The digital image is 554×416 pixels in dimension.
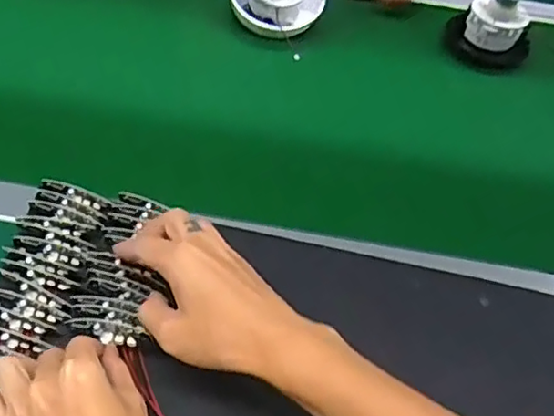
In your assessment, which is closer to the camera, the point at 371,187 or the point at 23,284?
the point at 23,284

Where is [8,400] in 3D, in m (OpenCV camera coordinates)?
(-0.158, 0.114, 0.348)

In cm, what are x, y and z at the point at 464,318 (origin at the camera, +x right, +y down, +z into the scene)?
(14.9, 9.0, 52.3)

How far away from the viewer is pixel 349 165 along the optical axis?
0.778 m

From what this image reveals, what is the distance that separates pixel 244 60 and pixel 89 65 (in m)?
0.240

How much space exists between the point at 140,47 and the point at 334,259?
19.20 inches

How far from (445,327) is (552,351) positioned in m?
0.078

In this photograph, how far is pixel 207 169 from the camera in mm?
893

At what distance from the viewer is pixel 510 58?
0.747m

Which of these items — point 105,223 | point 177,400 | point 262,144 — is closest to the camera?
point 177,400

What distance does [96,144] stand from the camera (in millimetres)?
912

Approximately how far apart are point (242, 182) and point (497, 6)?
0.373 m

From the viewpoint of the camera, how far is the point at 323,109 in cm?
77.6

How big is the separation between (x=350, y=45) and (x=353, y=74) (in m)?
0.034

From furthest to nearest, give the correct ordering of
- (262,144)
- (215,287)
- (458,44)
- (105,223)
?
1. (262,144)
2. (458,44)
3. (105,223)
4. (215,287)

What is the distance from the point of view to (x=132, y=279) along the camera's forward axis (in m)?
0.452

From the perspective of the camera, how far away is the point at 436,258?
55.1 centimetres

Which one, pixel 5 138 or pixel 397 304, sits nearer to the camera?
pixel 397 304

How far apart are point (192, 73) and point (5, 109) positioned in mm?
289

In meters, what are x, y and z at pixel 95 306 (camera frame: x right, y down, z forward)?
(-0.129, 0.070, 0.427)

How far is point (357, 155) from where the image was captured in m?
0.765

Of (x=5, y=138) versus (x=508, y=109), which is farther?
(x=5, y=138)

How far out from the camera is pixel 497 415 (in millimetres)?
489
